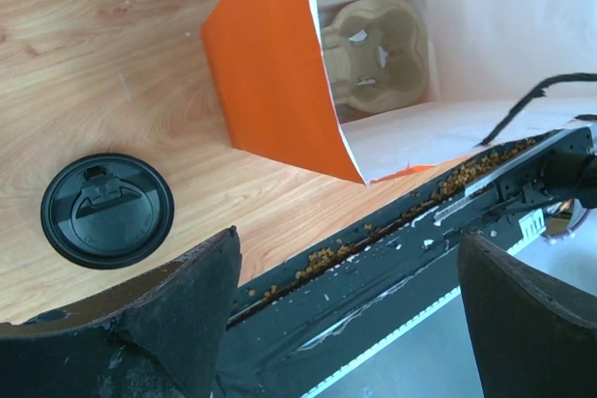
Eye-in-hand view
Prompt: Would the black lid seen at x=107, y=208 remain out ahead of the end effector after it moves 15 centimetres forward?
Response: no

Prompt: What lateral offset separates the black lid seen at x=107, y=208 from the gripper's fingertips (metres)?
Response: 0.196 left

